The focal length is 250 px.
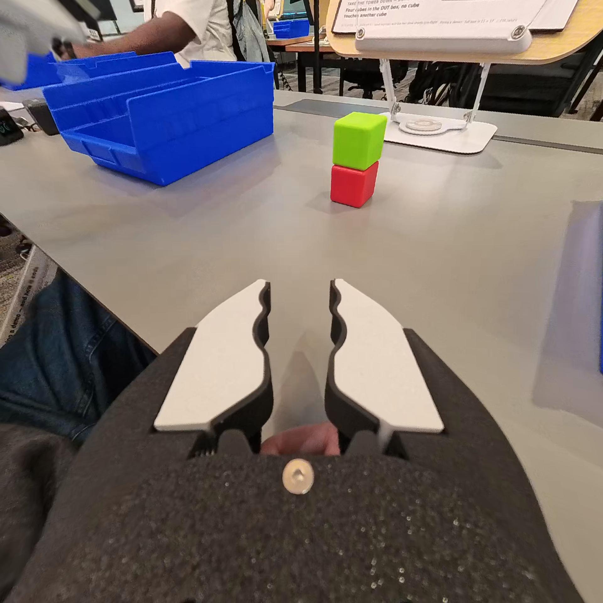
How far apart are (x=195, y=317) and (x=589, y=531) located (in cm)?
24.9

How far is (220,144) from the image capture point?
409mm

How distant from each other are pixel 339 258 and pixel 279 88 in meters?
3.542

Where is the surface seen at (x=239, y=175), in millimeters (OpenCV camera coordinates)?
(-93, -189, 380)

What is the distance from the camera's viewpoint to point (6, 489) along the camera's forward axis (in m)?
0.179

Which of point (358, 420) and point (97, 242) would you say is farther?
point (97, 242)

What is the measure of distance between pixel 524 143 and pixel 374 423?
569 mm

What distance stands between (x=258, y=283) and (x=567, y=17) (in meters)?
0.446

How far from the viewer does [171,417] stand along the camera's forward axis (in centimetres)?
6.3

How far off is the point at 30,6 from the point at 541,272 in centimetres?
42.5

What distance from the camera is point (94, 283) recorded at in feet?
0.776

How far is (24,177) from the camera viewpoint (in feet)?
1.360

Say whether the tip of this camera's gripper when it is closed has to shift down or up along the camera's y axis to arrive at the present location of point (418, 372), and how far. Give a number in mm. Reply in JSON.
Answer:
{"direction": "down", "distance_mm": 31}

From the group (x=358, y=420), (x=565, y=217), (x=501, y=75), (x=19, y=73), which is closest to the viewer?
(x=358, y=420)

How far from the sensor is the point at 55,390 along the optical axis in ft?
0.913

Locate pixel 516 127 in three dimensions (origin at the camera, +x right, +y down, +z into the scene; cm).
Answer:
(39.7, -32.2, 46.7)

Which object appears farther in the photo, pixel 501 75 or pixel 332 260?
pixel 501 75

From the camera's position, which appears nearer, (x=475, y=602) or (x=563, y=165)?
(x=475, y=602)

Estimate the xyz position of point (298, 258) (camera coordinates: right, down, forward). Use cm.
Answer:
(-0.3, -4.2, 24.7)

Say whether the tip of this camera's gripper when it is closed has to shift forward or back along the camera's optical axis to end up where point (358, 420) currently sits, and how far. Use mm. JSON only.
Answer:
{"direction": "back", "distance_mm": 76}

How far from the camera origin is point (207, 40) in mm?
1070

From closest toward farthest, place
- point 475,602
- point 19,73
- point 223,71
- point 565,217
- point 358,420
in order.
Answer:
point 475,602, point 358,420, point 19,73, point 565,217, point 223,71

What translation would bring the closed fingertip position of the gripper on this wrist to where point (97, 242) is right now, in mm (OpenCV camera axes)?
(-225, -55, 136)

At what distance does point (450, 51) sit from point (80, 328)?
589mm

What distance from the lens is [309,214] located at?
11.78 inches

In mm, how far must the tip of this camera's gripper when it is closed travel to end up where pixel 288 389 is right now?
69

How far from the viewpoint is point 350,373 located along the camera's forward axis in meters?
0.076
